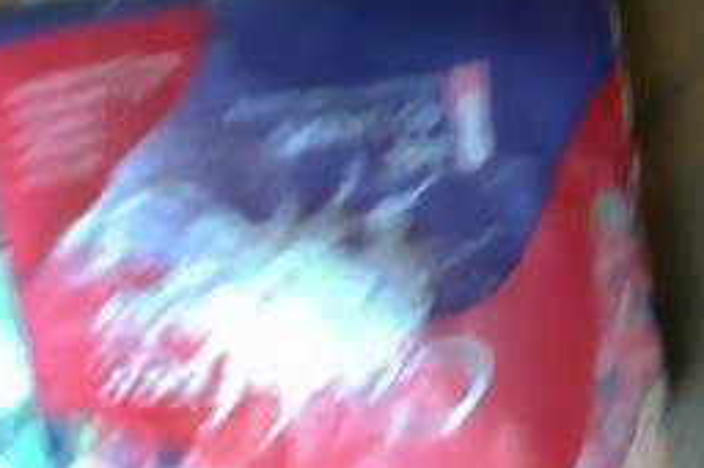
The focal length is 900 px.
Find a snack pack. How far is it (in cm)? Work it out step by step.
Location: (303, 139)
Edges: (27, 325), (640, 244)
Apparent size = sqrt((640 - 27)^2 + (325 - 244)^2) = 618 px
Actual size ≈ 11.6 cm
Depth = focal length * actual size / apparent size = 900 * 11.6 / 618 = 16.9 cm
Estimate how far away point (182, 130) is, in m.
0.159
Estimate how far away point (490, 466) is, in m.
0.157
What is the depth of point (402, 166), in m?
0.151
